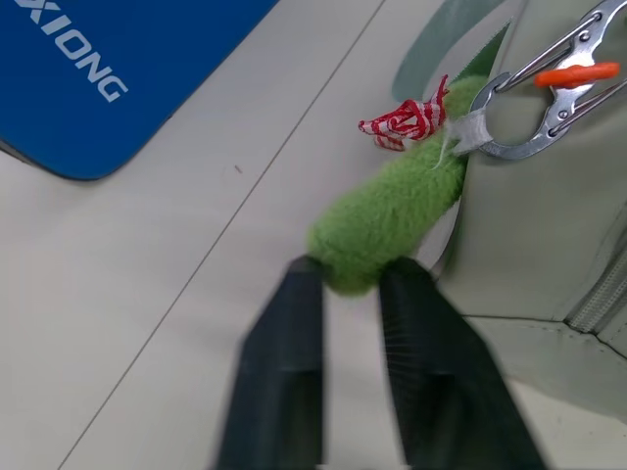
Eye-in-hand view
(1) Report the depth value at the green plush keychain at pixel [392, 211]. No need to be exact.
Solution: 9 cm
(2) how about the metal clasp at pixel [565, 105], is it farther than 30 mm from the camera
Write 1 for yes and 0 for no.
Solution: 1
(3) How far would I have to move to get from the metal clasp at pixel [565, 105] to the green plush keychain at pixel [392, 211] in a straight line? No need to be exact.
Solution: 4 cm
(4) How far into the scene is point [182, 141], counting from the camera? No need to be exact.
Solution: 30 cm
